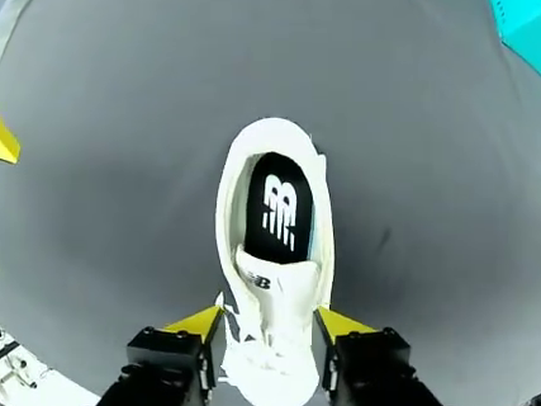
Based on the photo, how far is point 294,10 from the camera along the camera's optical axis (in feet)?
0.798

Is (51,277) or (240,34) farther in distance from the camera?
(51,277)

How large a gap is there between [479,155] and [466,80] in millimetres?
98

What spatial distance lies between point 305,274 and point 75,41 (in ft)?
1.361

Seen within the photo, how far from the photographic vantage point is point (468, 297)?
0.259 metres

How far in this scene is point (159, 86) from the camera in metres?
0.251

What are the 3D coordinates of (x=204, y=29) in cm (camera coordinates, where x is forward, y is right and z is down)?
(24.6, -7.3, -19.4)

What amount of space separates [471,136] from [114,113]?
421mm

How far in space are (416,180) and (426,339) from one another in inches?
7.89

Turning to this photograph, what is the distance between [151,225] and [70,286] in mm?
165

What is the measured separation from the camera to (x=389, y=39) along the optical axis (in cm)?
24.3

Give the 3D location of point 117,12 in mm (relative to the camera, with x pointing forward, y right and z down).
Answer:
(244, -205, -259)

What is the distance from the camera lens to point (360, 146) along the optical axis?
25.1cm

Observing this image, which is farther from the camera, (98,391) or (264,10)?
(98,391)

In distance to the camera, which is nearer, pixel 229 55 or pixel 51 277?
pixel 229 55

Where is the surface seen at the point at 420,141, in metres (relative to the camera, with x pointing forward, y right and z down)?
(0.250, 0.161, -0.067)

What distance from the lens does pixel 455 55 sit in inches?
9.50

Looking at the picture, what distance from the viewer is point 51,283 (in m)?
0.269

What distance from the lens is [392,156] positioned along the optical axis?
25.1 centimetres

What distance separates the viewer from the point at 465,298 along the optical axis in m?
0.259

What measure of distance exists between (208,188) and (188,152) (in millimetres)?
42
